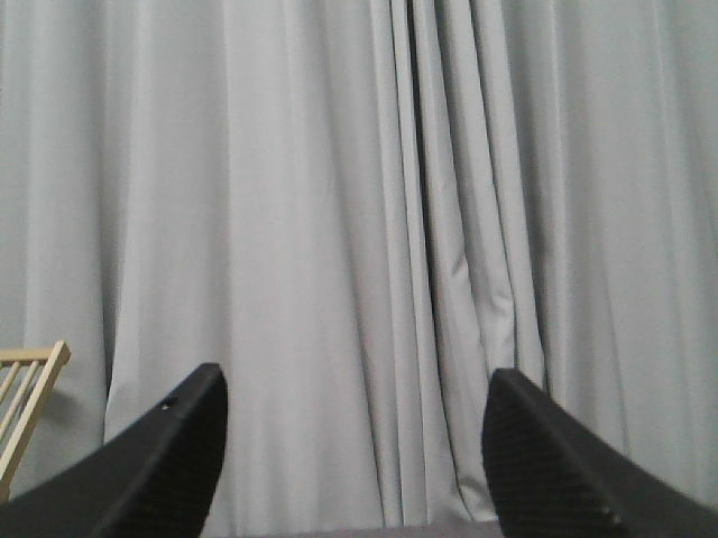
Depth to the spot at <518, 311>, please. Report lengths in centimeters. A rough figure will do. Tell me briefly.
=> From the lens, the spot at <518, 311> is about 74 cm away.
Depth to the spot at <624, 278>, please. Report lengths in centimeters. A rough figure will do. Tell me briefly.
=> From the lens, the spot at <624, 278> is about 78 cm away.
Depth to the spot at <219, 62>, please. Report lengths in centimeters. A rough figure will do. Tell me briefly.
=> From the lens, the spot at <219, 62> is about 80 cm away.
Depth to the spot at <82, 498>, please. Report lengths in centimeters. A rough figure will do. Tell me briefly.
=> From the lens, the spot at <82, 498> is about 7 cm away.
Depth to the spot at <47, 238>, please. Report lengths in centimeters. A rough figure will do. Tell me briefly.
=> From the lens, the spot at <47, 238> is about 70 cm away.
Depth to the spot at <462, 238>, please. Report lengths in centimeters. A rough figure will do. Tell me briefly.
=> From the lens, the spot at <462, 238> is about 75 cm away.
